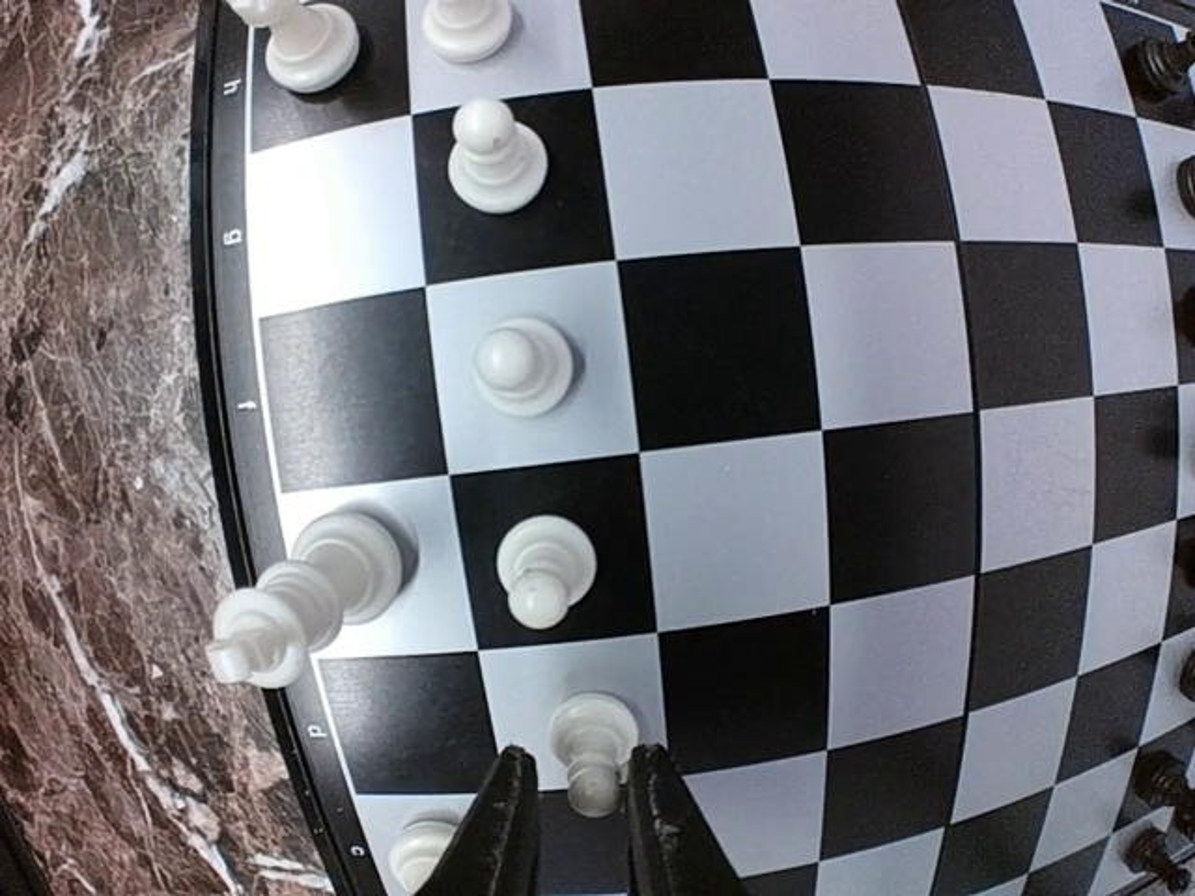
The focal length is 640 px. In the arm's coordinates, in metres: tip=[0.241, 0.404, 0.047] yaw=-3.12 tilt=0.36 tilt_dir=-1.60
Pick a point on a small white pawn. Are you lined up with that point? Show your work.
Small white pawn: at (590, 728)
Spot straight below the gripper: (582, 740)
Offset right in the picture ≈ 0.001 m
Offset up in the picture ≈ 0.003 m
Picture right, in the arm's axes = (cos(yaw), sin(yaw)) = (cos(-3.12), sin(-3.12)) = (-1.000, -0.022)
Picture up, in the arm's axes = (-sin(yaw), cos(yaw)) = (0.022, -1.000)
Move = offset right * picture right + offset up * picture up = 0.001 * (-1.000, -0.022) + 0.003 * (0.022, -1.000) = (-0.001, -0.003) m
Target = tip + move = (0.241, 0.404) + (-0.001, -0.003) = (0.240, 0.401) m
Distance to move = sqrt((-0.001)^2 + (-0.003)^2) = 0.003 m
Lined up (within 0.02 m)? 0.003 < 0.02, so yes
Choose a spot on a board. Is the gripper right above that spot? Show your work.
Board: at (856, 252)
Spot straight below the gripper: (582, 740)
Offset right in the picture ≈ 0.048 m
Offset up in the picture ≈ 0.084 m
Picture right, in the arm's axes = (cos(yaw), sin(yaw)) = (cos(-3.12), sin(-3.12)) = (-1.000, -0.022)
Picture up, in the arm's axes = (-sin(yaw), cos(yaw)) = (0.022, -1.000)
Move = offset right * picture right + offset up * picture up = 0.048 * (-1.000, -0.022) + 0.084 * (0.022, -1.000) = (-0.046, -0.085) m
Target = tip + move = (0.241, 0.404) + (-0.046, -0.085) = (0.195, 0.319) m
Distance to move = sqrt((-0.046)^2 + (-0.085)^2) = 0.097 m
Lined up (within 0.02 m)? 0.097 >= 0.02, so no
